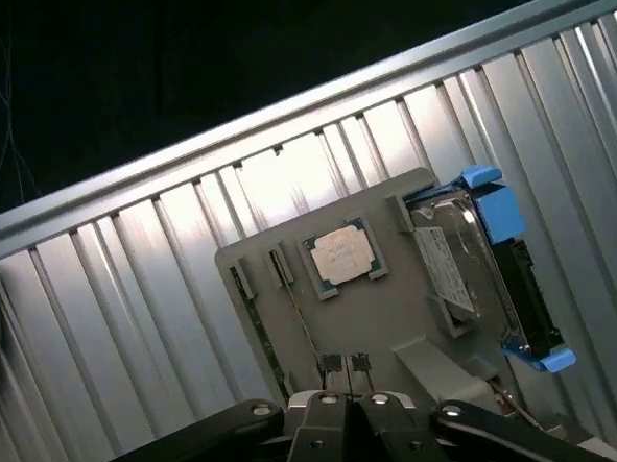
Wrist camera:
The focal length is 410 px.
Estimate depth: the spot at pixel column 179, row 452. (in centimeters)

~8.2 cm.

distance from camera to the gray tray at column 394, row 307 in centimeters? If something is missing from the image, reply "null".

~36.2 cm.

